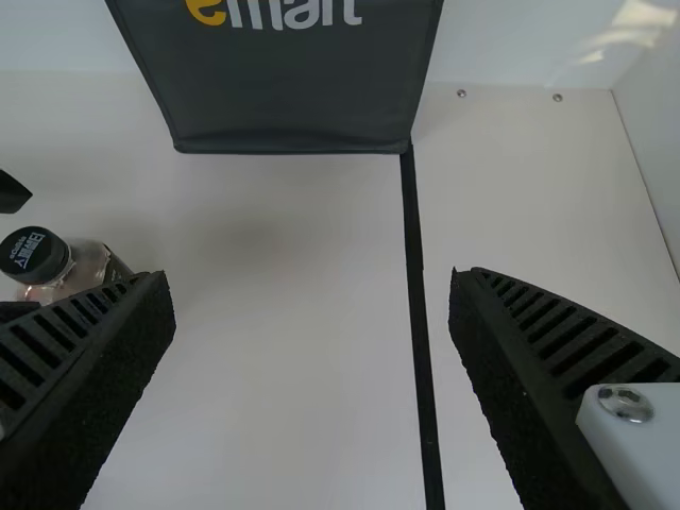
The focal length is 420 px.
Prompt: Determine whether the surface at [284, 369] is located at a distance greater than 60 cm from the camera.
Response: no

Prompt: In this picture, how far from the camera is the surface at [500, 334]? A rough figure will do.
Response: roughly 9 cm

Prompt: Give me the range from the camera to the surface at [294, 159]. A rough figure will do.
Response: roughly 53 cm

